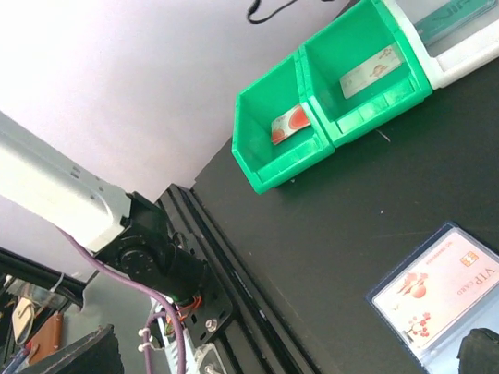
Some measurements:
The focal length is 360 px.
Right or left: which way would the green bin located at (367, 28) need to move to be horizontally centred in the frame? left
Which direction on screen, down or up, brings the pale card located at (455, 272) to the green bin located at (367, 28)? up
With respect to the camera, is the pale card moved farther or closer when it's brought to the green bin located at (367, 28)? farther
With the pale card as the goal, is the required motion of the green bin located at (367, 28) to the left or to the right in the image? right
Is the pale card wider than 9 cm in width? no
